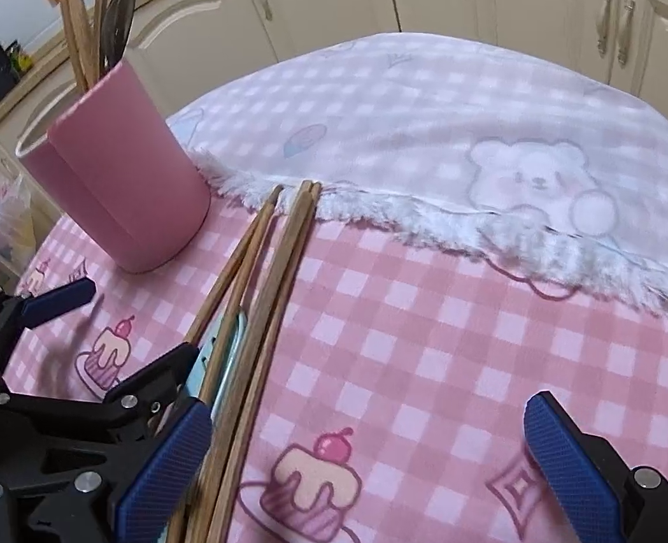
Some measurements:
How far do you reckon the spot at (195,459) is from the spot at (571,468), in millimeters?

99 mm

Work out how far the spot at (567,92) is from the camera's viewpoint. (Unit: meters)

0.206 m

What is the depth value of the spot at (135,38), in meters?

0.845 m

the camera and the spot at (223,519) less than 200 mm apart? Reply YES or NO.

YES

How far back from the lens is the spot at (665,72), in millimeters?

405 mm

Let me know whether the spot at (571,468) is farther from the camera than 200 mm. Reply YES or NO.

NO

